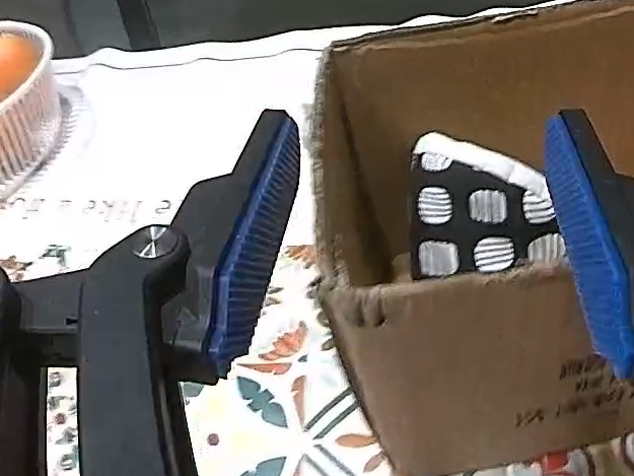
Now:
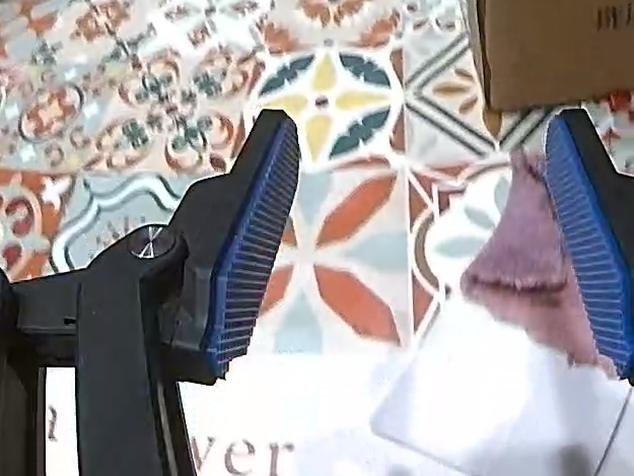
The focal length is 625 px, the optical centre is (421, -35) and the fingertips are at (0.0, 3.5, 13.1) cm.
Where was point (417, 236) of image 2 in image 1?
out of view
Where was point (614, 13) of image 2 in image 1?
[538, 413]
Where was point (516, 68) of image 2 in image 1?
[422, 453]
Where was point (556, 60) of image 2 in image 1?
[471, 441]
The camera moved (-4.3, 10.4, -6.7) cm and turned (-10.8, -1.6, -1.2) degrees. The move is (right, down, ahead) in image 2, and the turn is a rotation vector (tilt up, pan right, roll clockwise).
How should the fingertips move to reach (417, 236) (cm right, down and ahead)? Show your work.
In image 1: out of view, so can't triangulate
Estimated depth ≈ 25.3 cm
Right of the camera ≈ -0.2 cm
Down from the camera ≈ 11.7 cm
Offset = (right, down, depth) - fingertips = (-0.2, 11.7, 25.3) - (0.0, 3.5, 13.1) = (-0.2, 8.2, 12.2) cm
Is that point where the fingertips would close? no
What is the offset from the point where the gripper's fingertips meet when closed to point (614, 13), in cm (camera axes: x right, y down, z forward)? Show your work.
In image 1: (538, 413)
Lens distortion: too large to triangulate
Estimated depth ≈ 27.5 cm
Right of the camera ≈ 8.8 cm
Down from the camera ≈ 2.2 cm
Offset = (right, down, depth) - fingertips = (8.8, 2.2, 27.5) - (0.0, 3.5, 13.1) = (8.8, -1.3, 14.4) cm
Is that point where the fingertips would close? no
